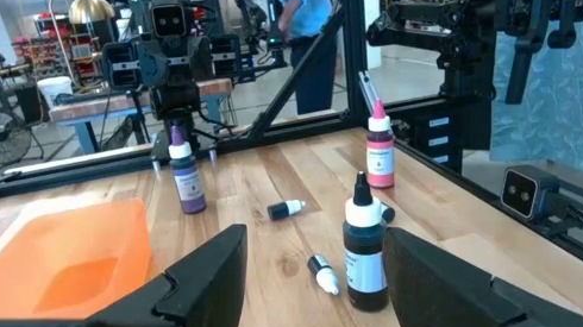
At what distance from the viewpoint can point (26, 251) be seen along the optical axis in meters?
0.393

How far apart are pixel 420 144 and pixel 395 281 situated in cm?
82.3

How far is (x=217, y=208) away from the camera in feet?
1.796

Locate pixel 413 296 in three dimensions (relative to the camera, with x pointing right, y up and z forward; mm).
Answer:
(28, -30, 87)

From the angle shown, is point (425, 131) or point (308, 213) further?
point (425, 131)

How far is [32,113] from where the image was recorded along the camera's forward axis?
4139mm

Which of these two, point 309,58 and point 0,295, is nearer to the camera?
point 0,295

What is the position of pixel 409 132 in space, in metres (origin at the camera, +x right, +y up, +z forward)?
(0.265, 0.068, 0.868)

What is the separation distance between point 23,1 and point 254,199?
4655mm

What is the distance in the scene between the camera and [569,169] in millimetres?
2443

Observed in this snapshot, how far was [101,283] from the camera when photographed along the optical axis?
40.9 centimetres

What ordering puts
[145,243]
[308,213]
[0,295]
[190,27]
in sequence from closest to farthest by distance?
[0,295] < [145,243] < [308,213] < [190,27]

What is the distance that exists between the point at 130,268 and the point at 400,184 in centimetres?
36.3

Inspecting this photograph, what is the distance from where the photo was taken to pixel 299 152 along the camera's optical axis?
725 millimetres

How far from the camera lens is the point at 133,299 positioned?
63 millimetres

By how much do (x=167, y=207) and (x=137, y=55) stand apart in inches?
8.70

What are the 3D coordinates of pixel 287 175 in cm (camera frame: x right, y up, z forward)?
(-0.7, -2.0, 62.9)

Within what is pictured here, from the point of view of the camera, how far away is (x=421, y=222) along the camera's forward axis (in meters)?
0.441

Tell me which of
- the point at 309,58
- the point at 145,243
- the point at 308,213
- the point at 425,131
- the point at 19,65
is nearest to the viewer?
the point at 145,243

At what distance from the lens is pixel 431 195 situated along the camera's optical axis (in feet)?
1.641

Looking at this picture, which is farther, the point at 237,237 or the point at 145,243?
the point at 145,243

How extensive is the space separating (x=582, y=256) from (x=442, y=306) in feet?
1.200
